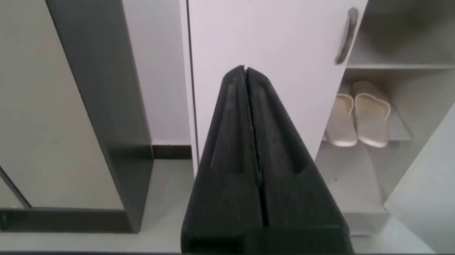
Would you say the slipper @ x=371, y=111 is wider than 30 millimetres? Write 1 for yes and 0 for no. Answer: 1
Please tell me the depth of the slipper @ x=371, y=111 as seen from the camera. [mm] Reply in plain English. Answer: That's 747 millimetres.
